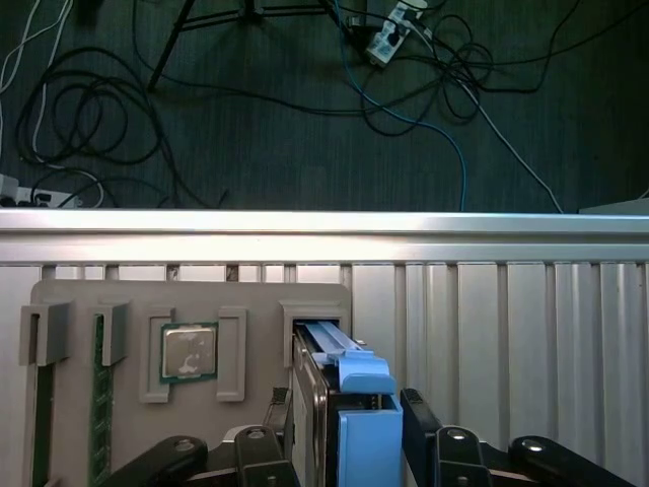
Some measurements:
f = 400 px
> Give me the direct distance from the processor chip located at (190,351) to the bench located at (507,336). [cm]
22.9 cm
> Give me the direct distance from the disk located at (350,380) to the grey holder located at (82,298). [cm]
21.0 cm
> Give me the direct distance from point (446,349) to point (526,279). [cm]
8.3 cm
> Give me the direct distance from point (211,188) to point (398,193). [cm]
53.0 cm
> Give me the direct distance from point (258,130) to point (190,77). [cm]
23.7 cm
